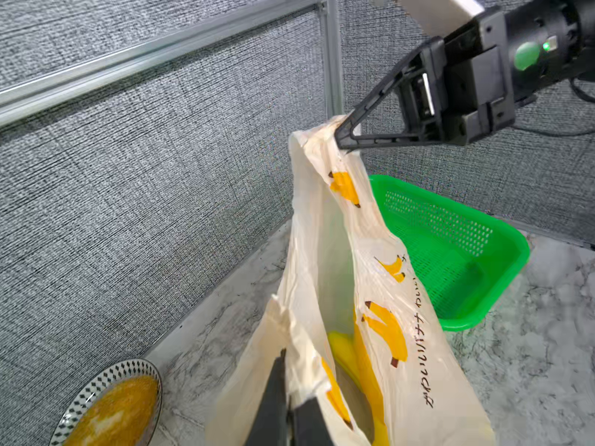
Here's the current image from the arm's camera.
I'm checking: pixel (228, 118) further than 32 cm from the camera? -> yes
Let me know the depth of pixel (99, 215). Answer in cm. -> 42.2 cm
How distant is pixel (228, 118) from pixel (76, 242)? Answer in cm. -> 36.7 cm
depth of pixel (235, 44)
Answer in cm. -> 51.3 cm
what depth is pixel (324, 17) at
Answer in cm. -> 64.7 cm
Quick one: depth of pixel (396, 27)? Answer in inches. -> 23.1 in
